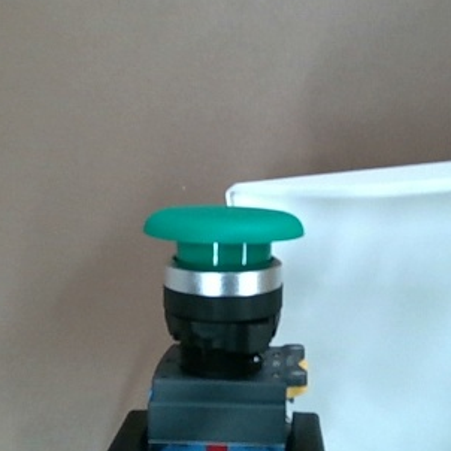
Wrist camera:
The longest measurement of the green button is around 0.03 m.
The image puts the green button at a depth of 0.14 m.
